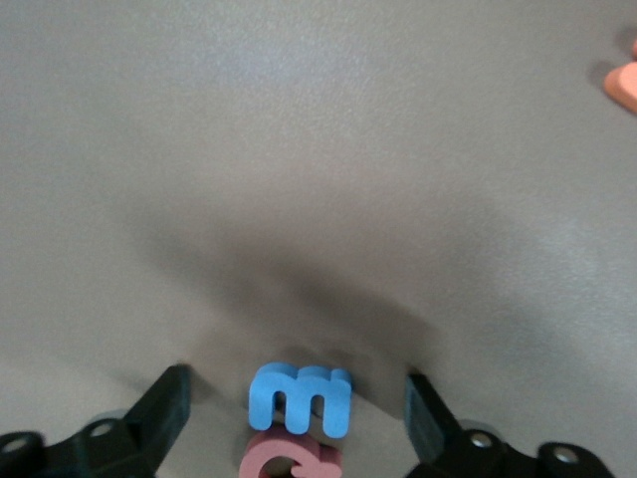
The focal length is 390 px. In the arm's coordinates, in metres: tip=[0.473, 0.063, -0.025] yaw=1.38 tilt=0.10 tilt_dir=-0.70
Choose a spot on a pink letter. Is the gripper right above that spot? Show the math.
Pink letter: at (290, 462)
Spot straight below the gripper: (297, 389)
Gap right in the picture ≈ -0.001 m
Gap up in the picture ≈ -0.022 m
Picture right, in the arm's axes = (cos(yaw), sin(yaw)) = (cos(1.38), sin(1.38)) = (0.190, 0.982)
Picture up, in the arm's axes = (-sin(yaw), cos(yaw)) = (-0.982, 0.190)
Move = gap right · picture right + gap up · picture up = -0.001 · (0.190, 0.982) + (-0.022) · (-0.982, 0.190) = (0.021, -0.005) m
Target = tip + move = (0.473, 0.063) + (0.021, -0.005) = (0.494, 0.058) m
Distance to move = √(0.021² + (-0.005)²) = 0.022 m
Lined up (within 0.02 m)? 0.022 ≥ 0.02, so no
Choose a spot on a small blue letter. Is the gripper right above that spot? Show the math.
Small blue letter: at (301, 399)
Spot straight below the gripper: (297, 389)
Gap right in the picture ≈ 0.005 m
Gap up in the picture ≈ 0.011 m, after correcting for the viewing angle (in raw pixels, the point is below the landing spot)
Picture right, in the arm's axes = (cos(yaw), sin(yaw)) = (cos(1.38), sin(1.38)) = (0.190, 0.982)
Picture up, in the arm's axes = (-sin(yaw), cos(yaw)) = (-0.982, 0.190)
Move = gap right · picture right + gap up · picture up = 0.005 · (0.190, 0.982) + 0.011 · (-0.982, 0.190) = (-0.010, 0.007) m
Target = tip + move = (0.473, 0.063) + (-0.010, 0.007) = (0.463, 0.070) m
Distance to move = √((-0.010)² + 0.007²) = 0.012 m
Lined up (within 0.02 m)? 0.012 < 0.02, so yes
